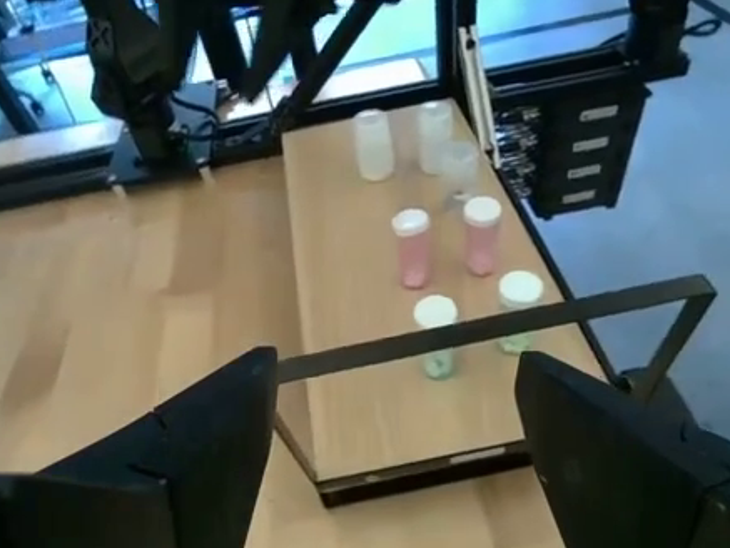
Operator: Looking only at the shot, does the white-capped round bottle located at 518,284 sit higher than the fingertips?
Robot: Yes.
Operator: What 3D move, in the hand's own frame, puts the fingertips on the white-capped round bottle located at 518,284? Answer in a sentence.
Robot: It's 9.4 centimeters to the right, 6.1 centimeters down and 22.1 centimeters forward.
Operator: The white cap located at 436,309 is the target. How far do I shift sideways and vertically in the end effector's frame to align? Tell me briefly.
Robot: You'd move 4.2 centimeters to the right and 7.5 centimeters down.
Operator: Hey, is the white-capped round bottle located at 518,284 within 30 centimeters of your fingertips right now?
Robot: yes
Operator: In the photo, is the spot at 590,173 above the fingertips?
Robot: Yes.
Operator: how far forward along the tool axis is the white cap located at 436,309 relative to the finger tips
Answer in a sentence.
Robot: Measured along the approach axis, the fingertips are short of the white cap located at 436,309 by 21.3 centimeters.
